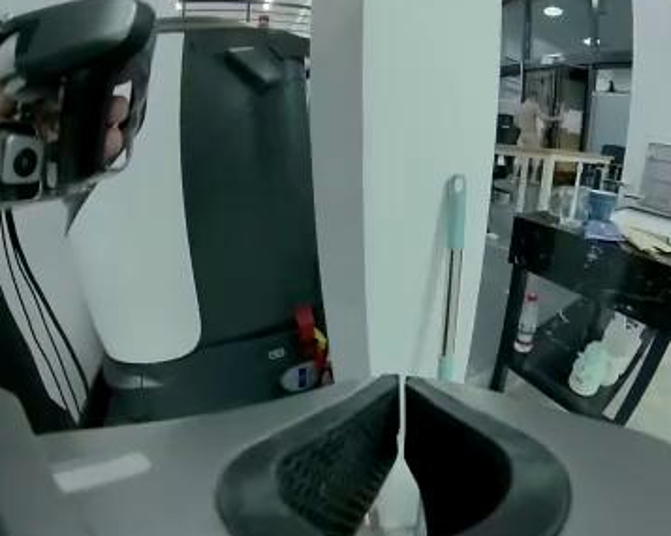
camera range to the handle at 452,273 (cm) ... 38.4
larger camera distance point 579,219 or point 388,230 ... point 579,219
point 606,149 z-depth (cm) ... 330.0
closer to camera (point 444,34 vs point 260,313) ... point 444,34
